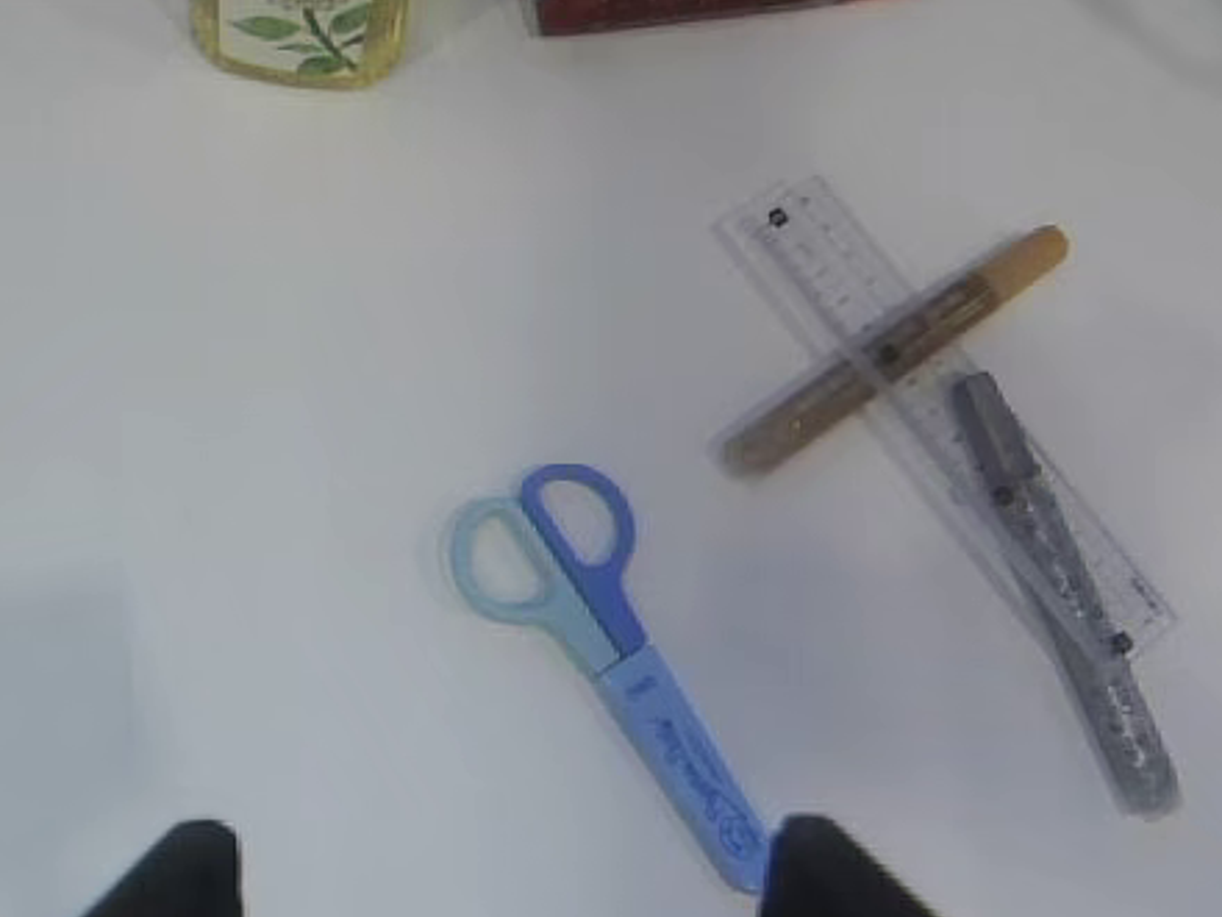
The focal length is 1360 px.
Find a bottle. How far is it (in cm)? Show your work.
Position in the image: (295, 12)
Edge pixels: (190, 9), (404, 9)
Apparent size = 404 - 190 = 214 px
Real size ~ 5.7 cm
Distance from the camera = focal length * real size / apparent size = 1360 * 5.7 / 214 = 36.2 cm
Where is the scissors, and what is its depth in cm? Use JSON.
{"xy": [579, 604], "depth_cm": 35.5}
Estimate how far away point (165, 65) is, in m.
0.38
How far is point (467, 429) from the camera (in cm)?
36.8
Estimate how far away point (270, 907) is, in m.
0.33
